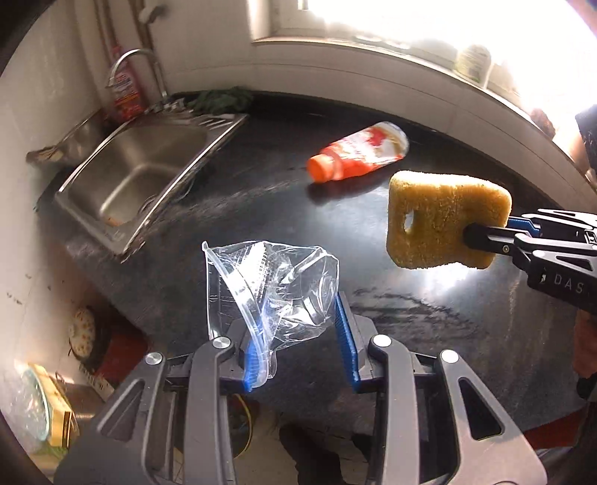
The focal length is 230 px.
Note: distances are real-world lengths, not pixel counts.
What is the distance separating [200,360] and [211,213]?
27.4 centimetres

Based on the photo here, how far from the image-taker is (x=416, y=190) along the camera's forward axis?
130 mm

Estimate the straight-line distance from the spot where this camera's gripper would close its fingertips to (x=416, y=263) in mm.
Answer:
89

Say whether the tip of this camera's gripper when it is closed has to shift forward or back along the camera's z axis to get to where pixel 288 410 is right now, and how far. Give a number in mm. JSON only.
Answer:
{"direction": "forward", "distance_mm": 51}

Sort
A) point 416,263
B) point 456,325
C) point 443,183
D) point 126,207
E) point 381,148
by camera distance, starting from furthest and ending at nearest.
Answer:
point 126,207 > point 381,148 > point 456,325 > point 416,263 > point 443,183

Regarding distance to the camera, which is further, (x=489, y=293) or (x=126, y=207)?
(x=126, y=207)

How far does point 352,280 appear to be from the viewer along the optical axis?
257mm

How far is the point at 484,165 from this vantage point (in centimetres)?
37.2

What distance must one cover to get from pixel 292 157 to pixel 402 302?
0.286 metres

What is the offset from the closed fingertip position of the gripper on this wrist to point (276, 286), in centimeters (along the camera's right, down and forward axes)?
(-1.2, -1.1, -1.0)

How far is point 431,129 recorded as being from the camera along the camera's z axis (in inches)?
15.20

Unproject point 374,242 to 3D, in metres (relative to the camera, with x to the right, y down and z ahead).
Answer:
(0.097, 0.000, 0.284)

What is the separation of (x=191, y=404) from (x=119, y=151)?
79.7 centimetres

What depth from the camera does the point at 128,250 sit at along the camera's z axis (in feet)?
0.885

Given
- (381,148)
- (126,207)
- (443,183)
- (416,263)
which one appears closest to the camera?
(443,183)

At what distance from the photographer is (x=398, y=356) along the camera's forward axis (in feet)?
0.221

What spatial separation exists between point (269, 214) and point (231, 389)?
0.261m

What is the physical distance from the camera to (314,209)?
1.024 feet

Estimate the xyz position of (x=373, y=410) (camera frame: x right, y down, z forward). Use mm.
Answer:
(76, 172, 179)

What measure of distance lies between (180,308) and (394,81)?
52.4 cm

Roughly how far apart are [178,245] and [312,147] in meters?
0.279

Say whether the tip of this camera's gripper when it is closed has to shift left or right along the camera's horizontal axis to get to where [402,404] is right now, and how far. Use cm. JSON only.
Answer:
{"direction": "right", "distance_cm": 2.9}

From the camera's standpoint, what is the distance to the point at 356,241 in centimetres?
28.5

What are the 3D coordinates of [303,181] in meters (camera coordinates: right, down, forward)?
(0.005, -0.092, 0.342)

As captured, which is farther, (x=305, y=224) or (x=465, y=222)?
(x=305, y=224)

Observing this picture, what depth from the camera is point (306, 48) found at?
0.343 metres

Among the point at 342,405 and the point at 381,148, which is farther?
the point at 381,148
